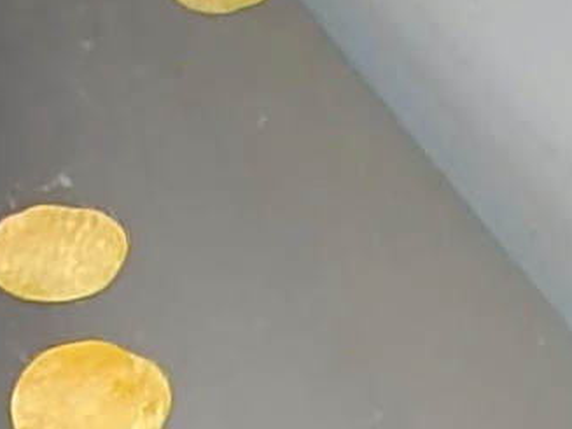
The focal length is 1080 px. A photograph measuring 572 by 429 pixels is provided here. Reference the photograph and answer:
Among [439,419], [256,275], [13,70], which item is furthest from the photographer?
[13,70]

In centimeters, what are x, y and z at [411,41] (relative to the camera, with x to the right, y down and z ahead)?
(10.0, -13.8, 85.2)

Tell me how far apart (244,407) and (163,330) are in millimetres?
74

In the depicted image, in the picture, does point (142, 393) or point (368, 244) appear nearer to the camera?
point (142, 393)

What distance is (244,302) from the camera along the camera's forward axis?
2.237ft

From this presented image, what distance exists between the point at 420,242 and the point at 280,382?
14.6cm

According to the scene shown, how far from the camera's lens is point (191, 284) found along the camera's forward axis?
0.69 metres

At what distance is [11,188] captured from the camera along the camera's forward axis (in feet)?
2.44

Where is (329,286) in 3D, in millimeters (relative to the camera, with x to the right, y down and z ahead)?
(28, 45, 695)

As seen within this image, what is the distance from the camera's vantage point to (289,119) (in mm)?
792

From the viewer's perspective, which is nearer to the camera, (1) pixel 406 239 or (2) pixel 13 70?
(1) pixel 406 239

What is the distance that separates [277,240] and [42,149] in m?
0.18

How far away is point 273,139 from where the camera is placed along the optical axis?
779mm

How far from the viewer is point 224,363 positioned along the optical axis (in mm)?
650

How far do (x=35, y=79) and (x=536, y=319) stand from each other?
0.40 m

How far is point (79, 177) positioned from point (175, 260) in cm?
10.1

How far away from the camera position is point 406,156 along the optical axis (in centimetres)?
77.3

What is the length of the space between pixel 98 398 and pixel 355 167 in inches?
9.77

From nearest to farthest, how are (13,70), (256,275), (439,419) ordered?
(439,419) → (256,275) → (13,70)

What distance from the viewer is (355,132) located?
2.584 feet

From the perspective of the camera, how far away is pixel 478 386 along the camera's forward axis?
0.65 meters

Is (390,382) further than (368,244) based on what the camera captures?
No

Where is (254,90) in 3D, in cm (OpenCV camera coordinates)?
(-2.4, -9.3, 80.8)
